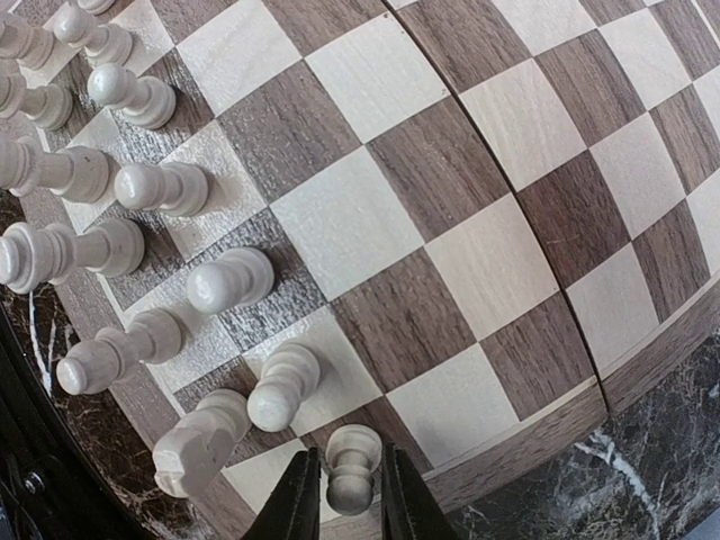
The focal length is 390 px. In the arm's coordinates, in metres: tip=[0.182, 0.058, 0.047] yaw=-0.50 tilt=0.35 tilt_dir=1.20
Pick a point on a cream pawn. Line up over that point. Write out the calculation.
Cream pawn: at (352, 467)
Where the gripper would land: (351, 466)
Error right in the picture ≈ 0.001 m
Error up in the picture ≈ 0.003 m
Picture right, in the arm's axes = (cos(yaw), sin(yaw)) = (cos(-0.50), sin(-0.50)) = (0.878, -0.479)
Picture up, in the arm's axes = (-sin(yaw), cos(yaw)) = (0.479, 0.878)
Move = error right × picture right + error up × picture up = 0.001 × (0.878, -0.479) + 0.003 × (0.479, 0.878) = (0.002, 0.002) m
Target = tip + move = (0.182, 0.058) + (0.002, 0.002) = (0.184, 0.060) m
Length of the move = √(0.002² + 0.002²) = 0.003 m
Lined up to begin with (within 0.02 m)? 0.003 < 0.02, so yes
